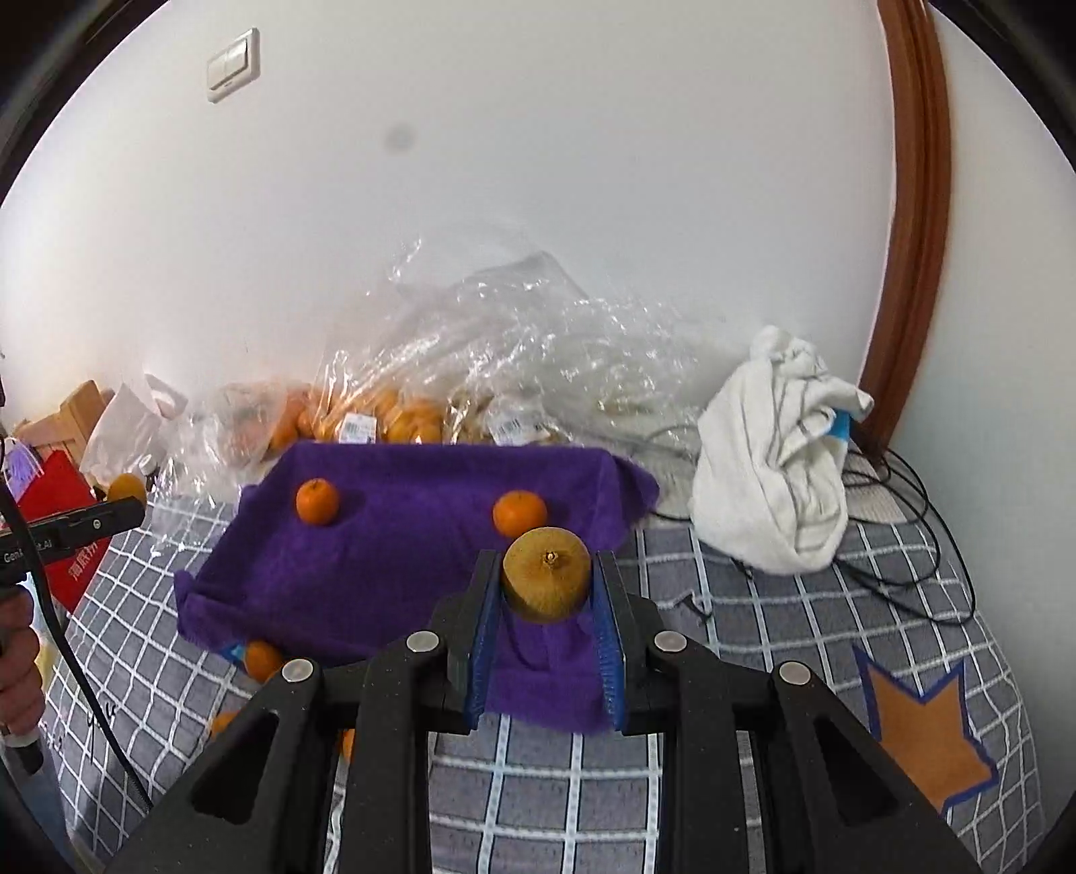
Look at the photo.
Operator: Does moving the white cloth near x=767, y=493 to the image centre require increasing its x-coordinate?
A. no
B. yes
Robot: A.
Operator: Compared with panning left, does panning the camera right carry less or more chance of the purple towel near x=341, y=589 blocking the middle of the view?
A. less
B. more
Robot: A.
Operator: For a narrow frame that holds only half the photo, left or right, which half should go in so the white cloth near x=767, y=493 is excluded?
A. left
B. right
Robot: A.
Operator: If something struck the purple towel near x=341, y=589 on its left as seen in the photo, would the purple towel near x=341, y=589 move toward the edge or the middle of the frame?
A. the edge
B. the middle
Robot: B.
